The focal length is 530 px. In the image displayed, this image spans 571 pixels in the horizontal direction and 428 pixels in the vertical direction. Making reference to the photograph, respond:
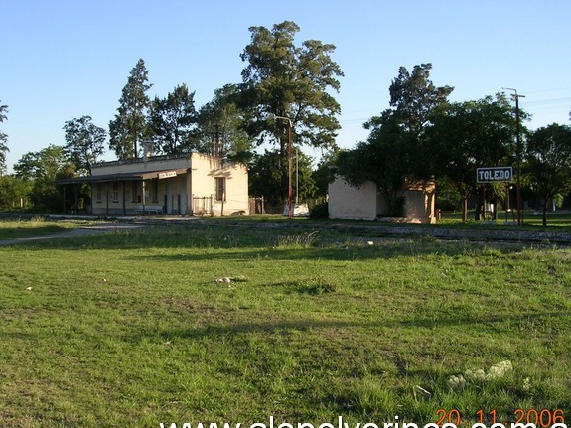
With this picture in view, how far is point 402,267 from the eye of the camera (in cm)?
1151

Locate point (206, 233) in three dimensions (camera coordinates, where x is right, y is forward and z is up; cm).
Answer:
(-336, 2214, -84)

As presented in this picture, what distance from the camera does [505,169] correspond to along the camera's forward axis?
28.5 meters

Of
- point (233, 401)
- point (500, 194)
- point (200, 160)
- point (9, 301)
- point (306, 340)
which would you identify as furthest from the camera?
point (200, 160)

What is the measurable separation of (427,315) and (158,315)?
3.79 m

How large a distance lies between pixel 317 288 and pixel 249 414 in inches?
196

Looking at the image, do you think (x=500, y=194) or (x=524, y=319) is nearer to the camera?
(x=524, y=319)

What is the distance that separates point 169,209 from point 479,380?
1836 inches

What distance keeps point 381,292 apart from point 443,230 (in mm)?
15819

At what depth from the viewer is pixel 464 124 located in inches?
1271

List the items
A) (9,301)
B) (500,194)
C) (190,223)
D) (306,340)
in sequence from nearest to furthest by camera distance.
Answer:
(306,340) < (9,301) < (190,223) < (500,194)

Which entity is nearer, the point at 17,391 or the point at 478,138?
the point at 17,391

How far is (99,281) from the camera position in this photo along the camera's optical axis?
10490 mm

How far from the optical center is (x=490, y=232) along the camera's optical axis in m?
22.3

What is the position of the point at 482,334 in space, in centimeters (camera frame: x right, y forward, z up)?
(230, 633, -141)

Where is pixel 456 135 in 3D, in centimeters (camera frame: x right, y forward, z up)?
(1026, 3225, 473)

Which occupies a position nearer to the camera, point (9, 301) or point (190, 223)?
point (9, 301)

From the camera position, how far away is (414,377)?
4933mm

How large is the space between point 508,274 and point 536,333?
168 inches

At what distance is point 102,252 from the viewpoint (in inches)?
637

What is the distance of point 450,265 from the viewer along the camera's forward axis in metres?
11.7

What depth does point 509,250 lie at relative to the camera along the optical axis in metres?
13.9

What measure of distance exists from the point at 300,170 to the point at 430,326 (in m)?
54.3
